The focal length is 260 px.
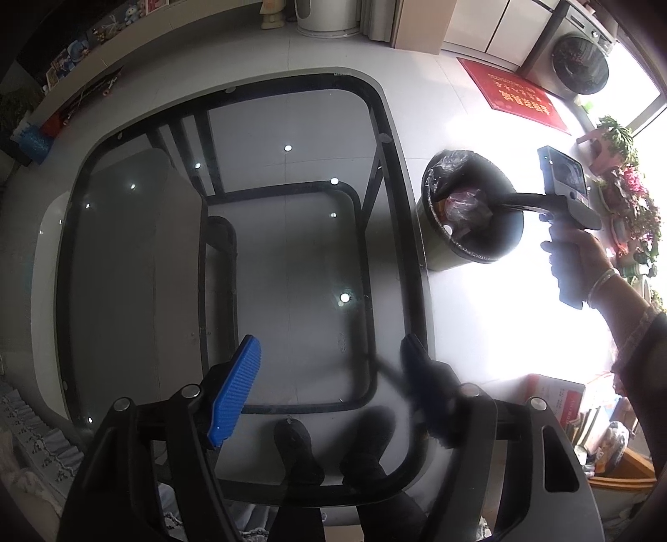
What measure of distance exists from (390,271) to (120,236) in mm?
686

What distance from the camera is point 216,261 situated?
73.0 cm

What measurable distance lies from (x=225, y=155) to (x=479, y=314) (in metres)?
0.88

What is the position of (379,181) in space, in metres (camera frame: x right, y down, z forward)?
(0.093, -0.176, 0.440)

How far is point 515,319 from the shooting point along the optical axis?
0.71 meters

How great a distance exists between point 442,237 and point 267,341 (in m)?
0.54

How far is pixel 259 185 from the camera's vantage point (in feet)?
2.52

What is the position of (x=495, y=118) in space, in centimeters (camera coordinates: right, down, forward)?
(80.6, -77.2, 86.2)

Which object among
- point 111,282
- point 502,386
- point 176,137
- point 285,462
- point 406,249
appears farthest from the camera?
point 502,386

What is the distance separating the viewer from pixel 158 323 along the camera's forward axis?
0.33 m

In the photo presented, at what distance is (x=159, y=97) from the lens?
925mm

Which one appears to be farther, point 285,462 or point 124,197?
point 285,462

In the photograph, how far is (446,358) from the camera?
70.1 centimetres

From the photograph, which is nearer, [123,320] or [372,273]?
[123,320]

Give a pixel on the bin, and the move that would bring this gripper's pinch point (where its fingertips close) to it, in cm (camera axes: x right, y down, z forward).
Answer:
[471,209], offset (34.9, -20.4, 41.2)

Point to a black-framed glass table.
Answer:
(388, 138)

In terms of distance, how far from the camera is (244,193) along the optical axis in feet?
2.50

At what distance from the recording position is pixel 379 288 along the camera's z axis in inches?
28.77

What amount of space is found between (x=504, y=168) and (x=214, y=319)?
122.2 cm
